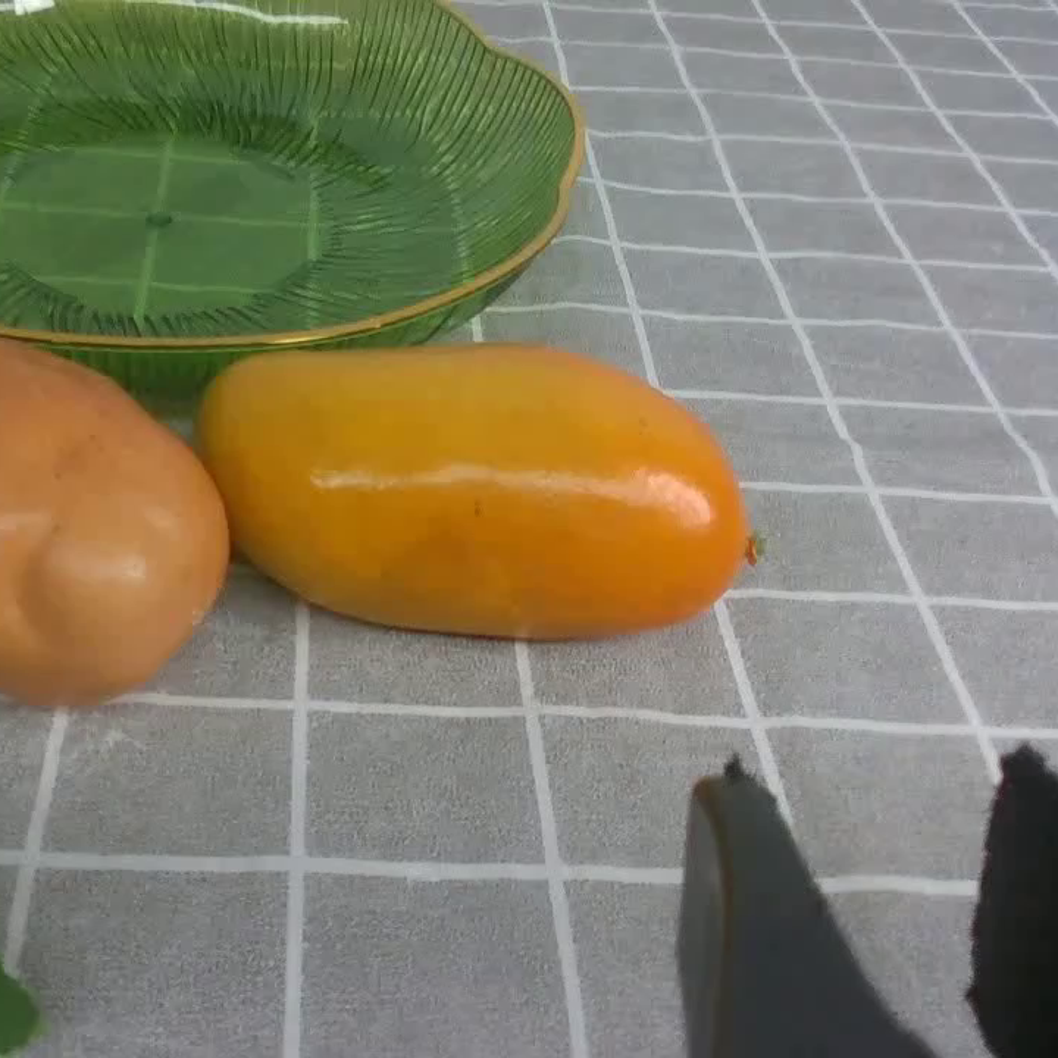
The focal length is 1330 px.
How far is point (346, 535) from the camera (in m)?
0.27
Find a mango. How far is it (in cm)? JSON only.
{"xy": [473, 490], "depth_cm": 26.5}
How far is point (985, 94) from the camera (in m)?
0.53
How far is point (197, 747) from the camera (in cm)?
26.9
